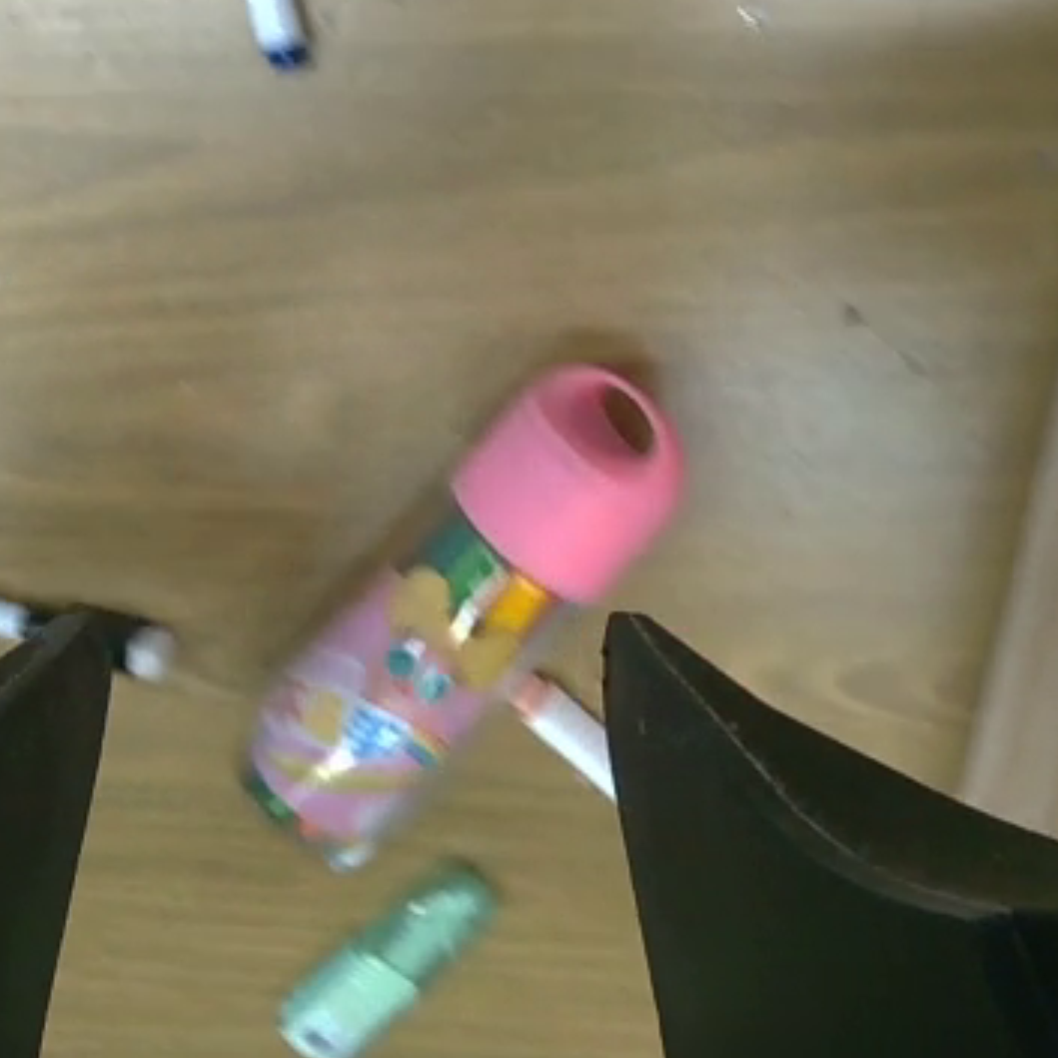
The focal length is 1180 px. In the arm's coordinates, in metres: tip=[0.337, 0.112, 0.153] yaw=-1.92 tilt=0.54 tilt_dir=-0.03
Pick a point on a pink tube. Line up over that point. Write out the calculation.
Pink tube: pixel (466, 603)
Spot straight below the gripper: (482, 363)
Error right in the image ≈ 0.001 m
Error up in the image ≈ -0.044 m
Image right, in the arm's axes = (cos(yaw), sin(yaw)) = (cos(-1.92), sin(-1.92)) = (-0.342, -0.940)
Image up, in the arm's axes = (-sin(yaw), cos(yaw)) = (0.940, -0.342)
Move = error right × image right + error up × image up = 0.001 × (-0.342, -0.940) + (-0.044) × (0.940, -0.342) = (-0.042, 0.014) m
New position = tip + move = (0.337, 0.112) + (-0.042, 0.014) = (0.295, 0.126) m
Distance to move = √((-0.042)² + 0.014²) = 0.044 m
Lined up before the move (within 0.02 m)? 0.044 ≥ 0.02, so no
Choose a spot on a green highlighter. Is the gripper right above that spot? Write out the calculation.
Green highlighter: pixel (385, 963)
Spot straight below the gripper: (482, 363)
Error right in the image ≈ -0.025 m
Error up in the image ≈ -0.177 m
Image right, in the arm's axes = (cos(yaw), sin(yaw)) = (cos(-1.92), sin(-1.92)) = (-0.342, -0.940)
Image up, in the arm's axes = (-sin(yaw), cos(yaw)) = (0.940, -0.342)
Move = error right × image right + error up × image up = -0.025 × (-0.342, -0.940) + (-0.177) × (0.940, -0.342) = (-0.158, 0.084) m
New position = tip + move = (0.337, 0.112) + (-0.158, 0.084) = (0.179, 0.196) m
Distance to move = √((-0.158)² + 0.084²) = 0.179 m
Lined up (within 0.02 m)? 0.179 ≥ 0.02, so no
